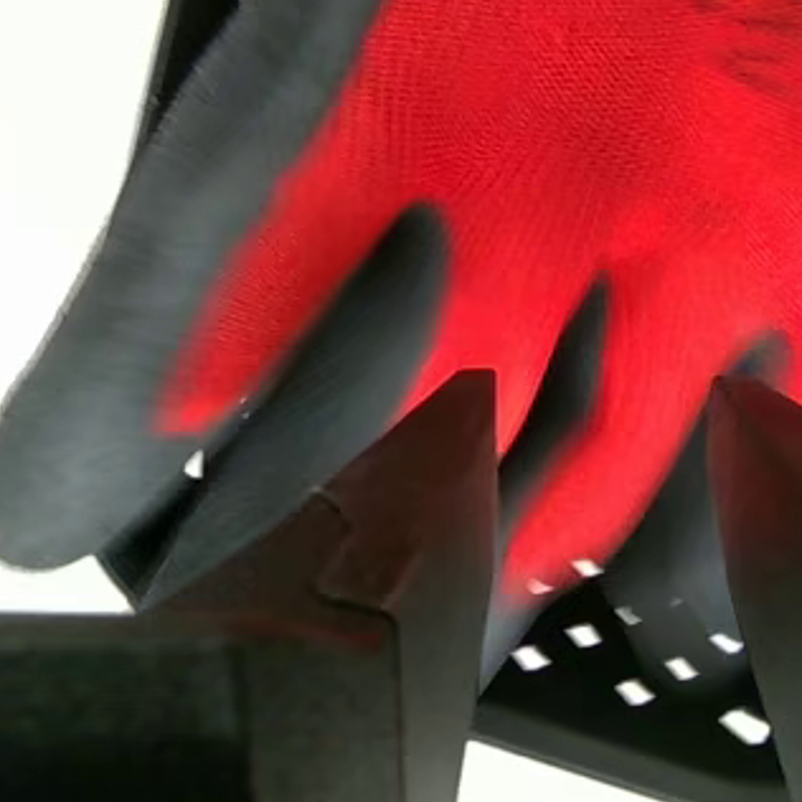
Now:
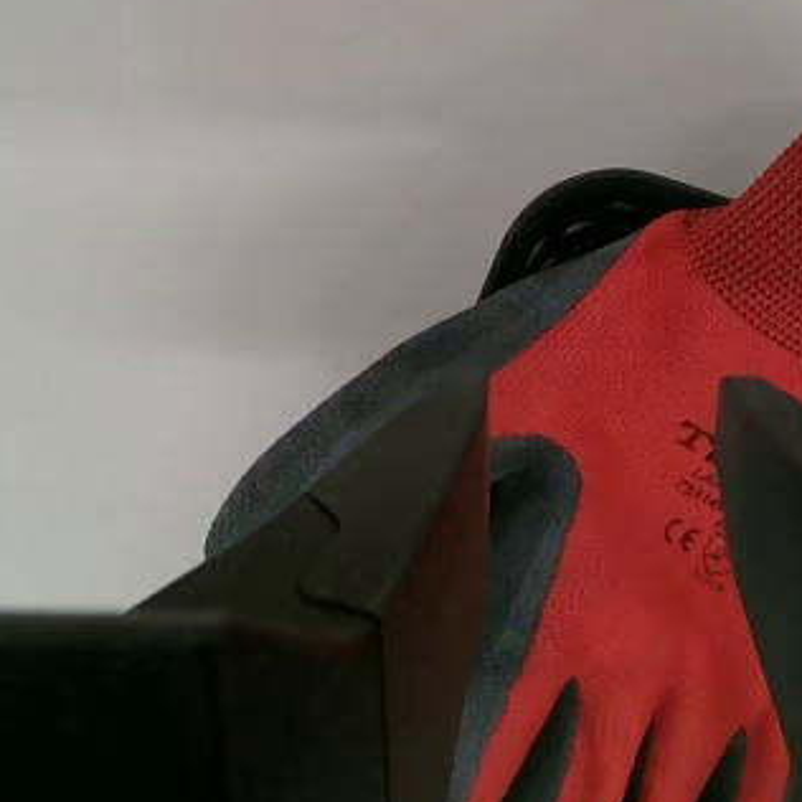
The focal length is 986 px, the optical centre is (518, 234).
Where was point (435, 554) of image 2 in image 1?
on the gripper
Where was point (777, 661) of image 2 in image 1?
on the gripper
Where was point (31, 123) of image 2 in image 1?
out of view
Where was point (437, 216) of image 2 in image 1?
out of view
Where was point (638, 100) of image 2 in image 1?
out of view
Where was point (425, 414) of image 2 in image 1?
on the gripper
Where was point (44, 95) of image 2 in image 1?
out of view
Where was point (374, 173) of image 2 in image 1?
out of view
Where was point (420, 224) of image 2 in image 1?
out of view
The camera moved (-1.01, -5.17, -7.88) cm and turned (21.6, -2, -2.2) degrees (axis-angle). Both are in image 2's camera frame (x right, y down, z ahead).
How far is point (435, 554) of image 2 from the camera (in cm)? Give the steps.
In image 1: it moves with the camera, so can't triangulate
Depth by eye: about 7.0 cm
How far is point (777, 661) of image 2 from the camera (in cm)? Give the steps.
In image 1: it moves with the camera, so can't triangulate
Depth by eye: about 8.7 cm
